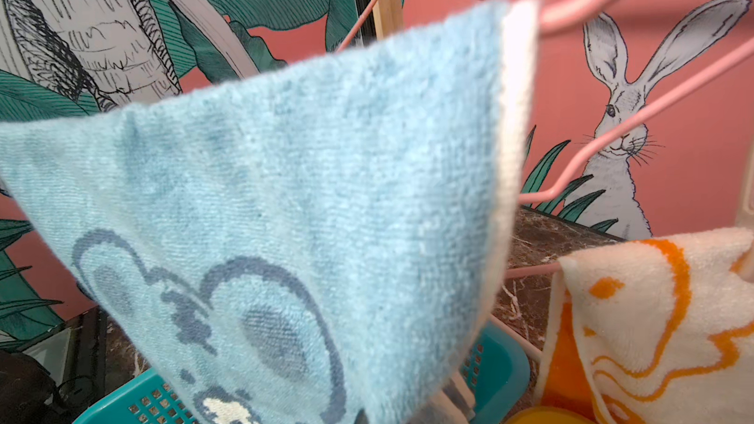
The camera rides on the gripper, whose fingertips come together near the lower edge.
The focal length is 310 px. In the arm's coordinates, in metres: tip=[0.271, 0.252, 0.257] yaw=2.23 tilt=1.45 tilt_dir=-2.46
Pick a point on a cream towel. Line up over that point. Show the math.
Cream towel: at (690, 332)
Where the gripper would land: (378, 421)
Error right in the picture: about 0.144 m
Error up in the picture: about 0.054 m
Picture right, in the arm's axes = (cos(yaw), sin(yaw)) = (cos(2.23), sin(2.23)) = (-0.612, 0.790)
Picture up, in the arm's axes = (-sin(yaw), cos(yaw)) = (-0.790, -0.612)
Move = error right * picture right + error up * picture up = 0.144 * (-0.612, 0.790) + 0.054 * (-0.790, -0.612) = (-0.131, 0.081) m
Goal = tip + move = (0.271, 0.252) + (-0.131, 0.081) = (0.140, 0.333) m
Length of the move = sqrt((-0.131)^2 + 0.081^2) = 0.154 m
Lined up to begin with (within 0.02 m)? 0.154 >= 0.02, so no
